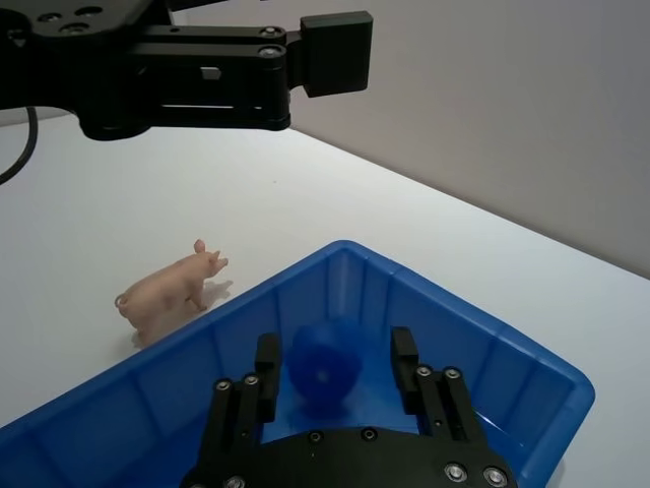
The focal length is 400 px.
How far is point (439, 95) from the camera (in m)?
0.469
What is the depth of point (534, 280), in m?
0.373
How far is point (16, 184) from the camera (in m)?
0.512
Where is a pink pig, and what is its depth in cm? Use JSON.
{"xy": [168, 295], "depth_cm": 29.5}
